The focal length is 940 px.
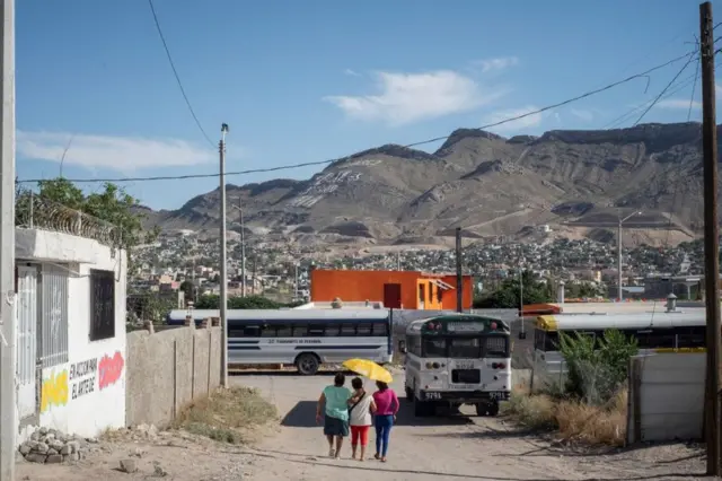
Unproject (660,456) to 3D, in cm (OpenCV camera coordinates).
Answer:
(520, 375, 1630)

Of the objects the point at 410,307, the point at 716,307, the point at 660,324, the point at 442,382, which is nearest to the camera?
the point at 716,307

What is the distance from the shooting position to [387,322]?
40812mm

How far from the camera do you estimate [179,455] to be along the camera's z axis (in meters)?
13.9

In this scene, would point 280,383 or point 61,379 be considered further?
point 280,383

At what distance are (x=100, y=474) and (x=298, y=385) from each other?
24502 millimetres

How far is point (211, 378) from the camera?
27.6 meters

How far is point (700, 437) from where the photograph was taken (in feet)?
56.5

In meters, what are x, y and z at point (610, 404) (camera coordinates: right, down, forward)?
(5.38, 3.54, 20.22)

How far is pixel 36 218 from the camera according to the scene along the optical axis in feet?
40.7

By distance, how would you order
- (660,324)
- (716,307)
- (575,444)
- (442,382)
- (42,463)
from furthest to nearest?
(660,324) > (442,382) > (575,444) > (716,307) > (42,463)

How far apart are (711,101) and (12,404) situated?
10416 millimetres

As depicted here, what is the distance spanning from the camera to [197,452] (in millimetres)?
14727

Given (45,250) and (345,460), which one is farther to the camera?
(345,460)

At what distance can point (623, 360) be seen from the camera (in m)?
21.4

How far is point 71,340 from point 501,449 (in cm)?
908

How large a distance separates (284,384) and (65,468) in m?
24.8

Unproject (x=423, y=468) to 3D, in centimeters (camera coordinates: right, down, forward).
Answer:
(107, 387, 1600)

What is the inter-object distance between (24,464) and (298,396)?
19988mm

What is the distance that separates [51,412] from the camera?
1289cm

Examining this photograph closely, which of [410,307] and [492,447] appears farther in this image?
[410,307]

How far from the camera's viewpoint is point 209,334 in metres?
27.2

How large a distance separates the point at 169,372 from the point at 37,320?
26.5 feet
